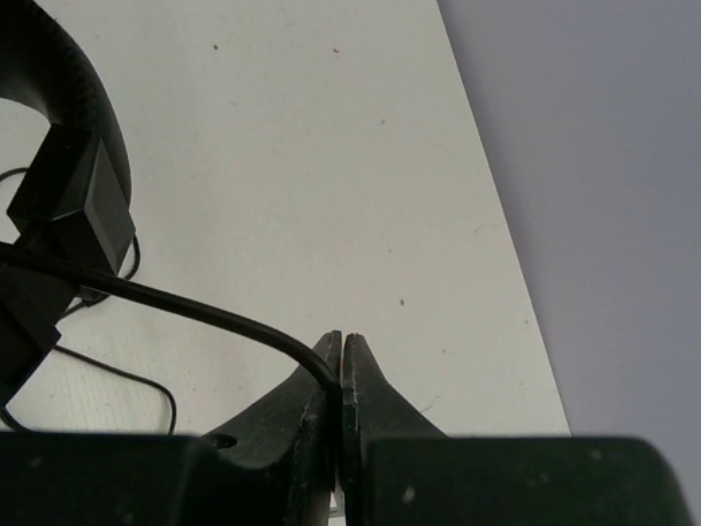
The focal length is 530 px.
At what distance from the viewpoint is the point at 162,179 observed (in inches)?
17.13

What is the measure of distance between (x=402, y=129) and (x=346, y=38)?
119 mm

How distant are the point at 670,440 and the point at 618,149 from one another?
13.03 inches

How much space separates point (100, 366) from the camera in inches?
14.59

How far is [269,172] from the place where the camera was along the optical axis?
497 millimetres

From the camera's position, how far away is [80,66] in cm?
12.5

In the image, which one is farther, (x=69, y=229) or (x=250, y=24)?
(x=250, y=24)

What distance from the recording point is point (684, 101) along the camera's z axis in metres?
0.518

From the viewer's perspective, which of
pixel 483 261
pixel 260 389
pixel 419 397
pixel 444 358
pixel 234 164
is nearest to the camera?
pixel 260 389

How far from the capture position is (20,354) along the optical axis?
10.2 cm

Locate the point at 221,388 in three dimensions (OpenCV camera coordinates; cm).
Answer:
(-10.2, 9.9, 41.6)

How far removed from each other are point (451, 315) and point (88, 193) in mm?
512

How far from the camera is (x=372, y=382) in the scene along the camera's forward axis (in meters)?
0.104

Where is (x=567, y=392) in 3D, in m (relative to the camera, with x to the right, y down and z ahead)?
(0.279, 0.166, 0.662)

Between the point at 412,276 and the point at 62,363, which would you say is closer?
the point at 62,363

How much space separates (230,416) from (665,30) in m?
0.552

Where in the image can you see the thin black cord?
(178, 306)

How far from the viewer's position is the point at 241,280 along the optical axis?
451 millimetres
